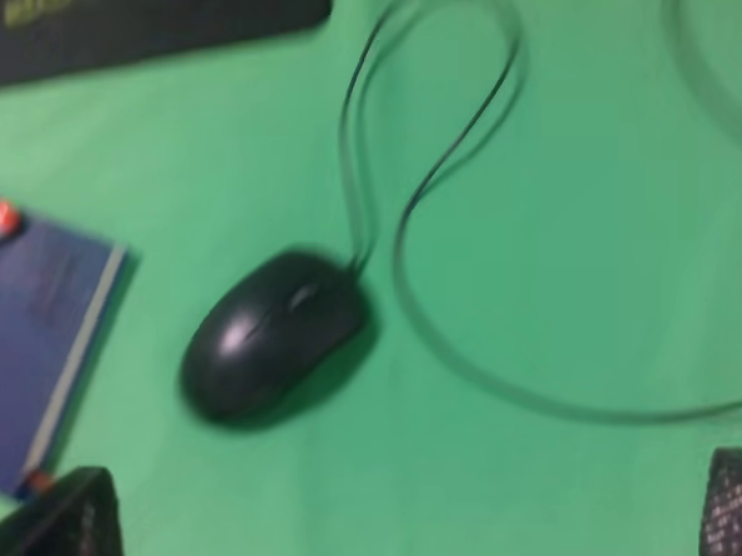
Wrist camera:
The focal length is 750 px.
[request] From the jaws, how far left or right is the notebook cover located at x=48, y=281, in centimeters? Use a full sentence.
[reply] The left-right offset of the notebook cover located at x=48, y=281 with respect to the end effector is 18.8 centimeters to the left.
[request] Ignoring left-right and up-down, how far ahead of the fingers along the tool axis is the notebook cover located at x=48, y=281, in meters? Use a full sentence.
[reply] In the pointing direction, the distance still to close between the jaws and the notebook cover located at x=48, y=281 is 0.300 meters.
